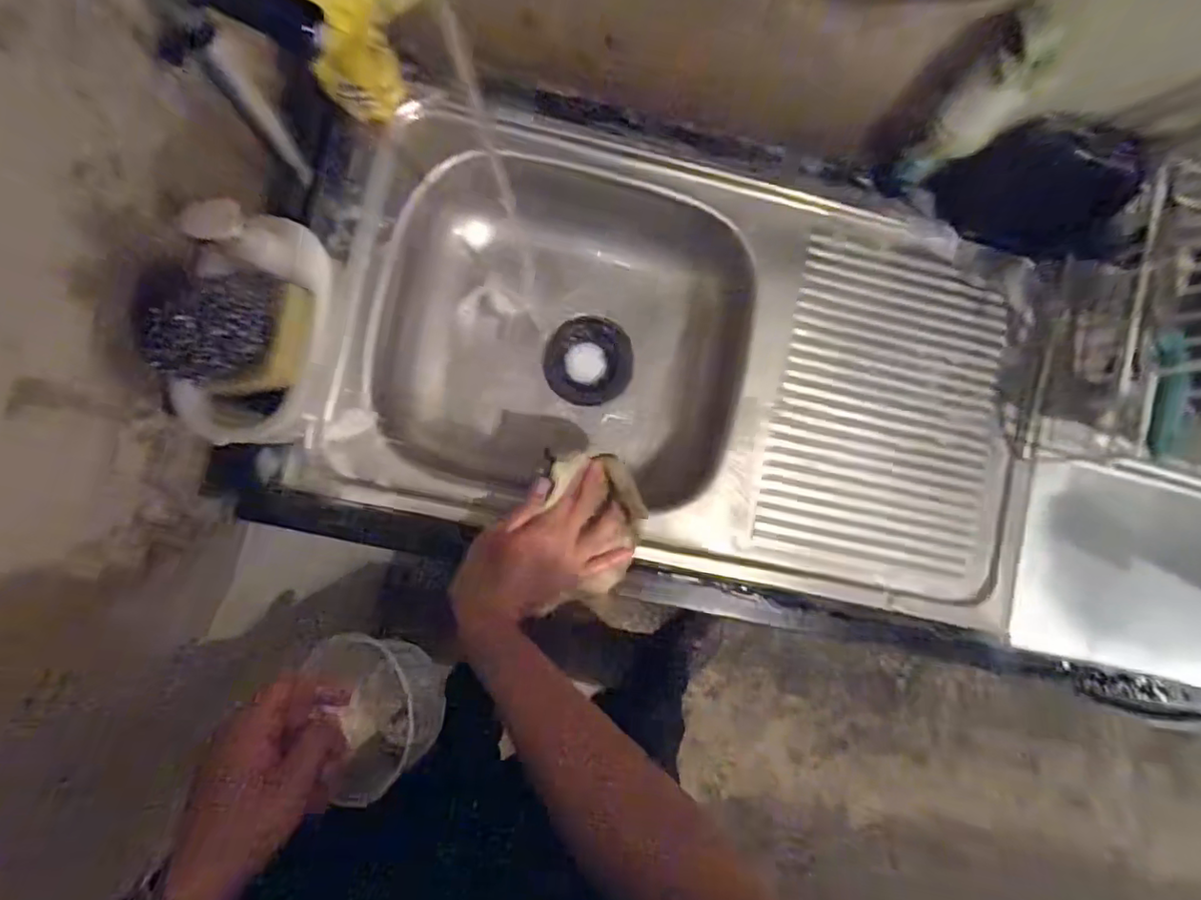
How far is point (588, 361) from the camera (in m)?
0.707
